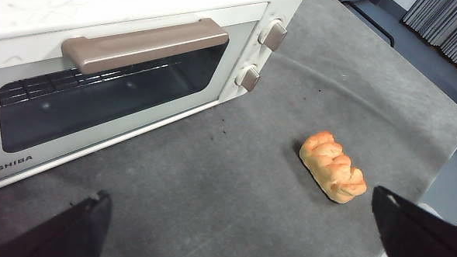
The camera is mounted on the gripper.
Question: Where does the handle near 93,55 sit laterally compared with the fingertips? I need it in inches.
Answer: Roughly 4.0 inches left.

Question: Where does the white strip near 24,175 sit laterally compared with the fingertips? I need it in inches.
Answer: Roughly 8.0 inches left.

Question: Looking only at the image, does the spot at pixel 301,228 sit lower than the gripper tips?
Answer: Yes.

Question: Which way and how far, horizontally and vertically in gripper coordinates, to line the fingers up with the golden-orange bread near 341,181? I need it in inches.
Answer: The gripper should go 5.2 inches right and 7.1 inches down.

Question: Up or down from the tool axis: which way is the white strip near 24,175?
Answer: For pointing at the white strip near 24,175, the required vertical shift in the gripper's frame is down.

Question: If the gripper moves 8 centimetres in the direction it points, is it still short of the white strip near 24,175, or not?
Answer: Yes

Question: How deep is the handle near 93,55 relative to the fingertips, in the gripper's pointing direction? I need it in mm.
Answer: 131 millimetres along the approach axis.

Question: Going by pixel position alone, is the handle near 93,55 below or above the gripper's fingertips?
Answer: In the photo, the handle near 93,55 is above the gripper's fingertips.

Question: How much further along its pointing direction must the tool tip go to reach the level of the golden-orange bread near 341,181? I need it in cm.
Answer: About 30.7 centimetres.

